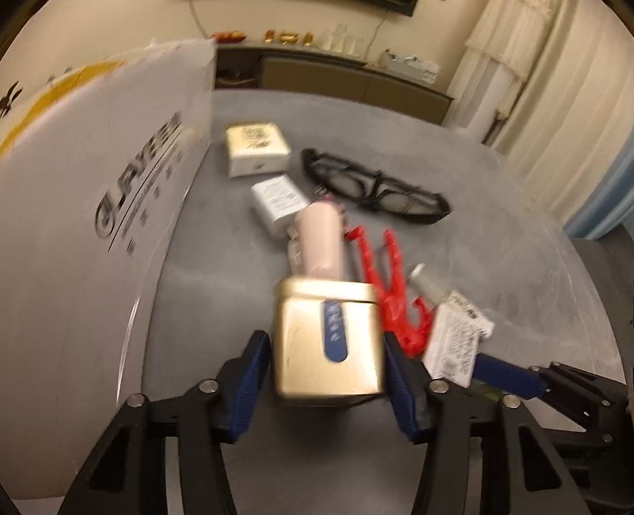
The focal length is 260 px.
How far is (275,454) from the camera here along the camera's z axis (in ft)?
0.331

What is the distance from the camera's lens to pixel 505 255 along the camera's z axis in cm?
24.3

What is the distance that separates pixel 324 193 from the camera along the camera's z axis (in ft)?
0.706

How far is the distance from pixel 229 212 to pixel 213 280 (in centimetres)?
6.3

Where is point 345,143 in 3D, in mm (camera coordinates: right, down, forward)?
(36, -147, 307)

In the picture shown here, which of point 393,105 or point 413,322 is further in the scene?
point 393,105

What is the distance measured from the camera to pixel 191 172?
20.2cm

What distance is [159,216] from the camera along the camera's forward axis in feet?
0.492

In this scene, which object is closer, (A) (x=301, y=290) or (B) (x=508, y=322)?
(A) (x=301, y=290)

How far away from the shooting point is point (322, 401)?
0.287 ft

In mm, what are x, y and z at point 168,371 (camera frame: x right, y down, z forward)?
(-82, 61, 115)

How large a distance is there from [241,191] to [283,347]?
0.529 ft

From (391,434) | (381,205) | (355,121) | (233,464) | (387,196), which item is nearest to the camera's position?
(233,464)

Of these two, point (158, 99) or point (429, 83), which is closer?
point (158, 99)

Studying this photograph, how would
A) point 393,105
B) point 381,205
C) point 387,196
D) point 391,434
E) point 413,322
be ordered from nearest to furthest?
point 391,434 < point 413,322 < point 381,205 < point 387,196 < point 393,105

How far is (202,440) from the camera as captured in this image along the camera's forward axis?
0.164ft

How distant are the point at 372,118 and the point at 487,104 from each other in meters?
1.522

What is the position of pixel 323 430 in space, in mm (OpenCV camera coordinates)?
(3, 91, 113)

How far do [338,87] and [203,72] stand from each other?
1.307 m

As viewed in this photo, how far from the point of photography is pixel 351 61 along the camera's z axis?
108.8 cm

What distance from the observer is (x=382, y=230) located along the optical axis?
215 mm

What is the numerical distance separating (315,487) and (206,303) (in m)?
0.123

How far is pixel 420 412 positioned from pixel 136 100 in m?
0.183
